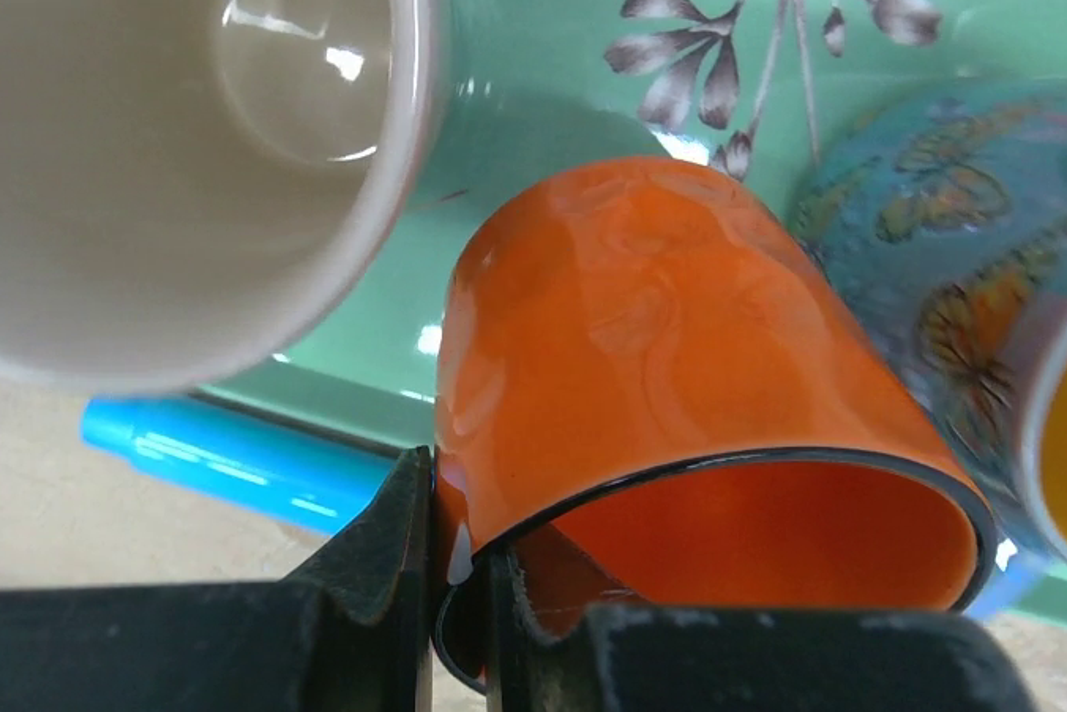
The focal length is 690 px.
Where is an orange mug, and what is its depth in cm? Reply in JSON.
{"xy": [692, 449], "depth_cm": 8.7}
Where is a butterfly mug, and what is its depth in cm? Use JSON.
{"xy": [957, 224], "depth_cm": 13.3}
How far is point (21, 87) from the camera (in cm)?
12.2
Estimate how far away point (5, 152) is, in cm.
11.4
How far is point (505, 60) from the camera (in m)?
0.197
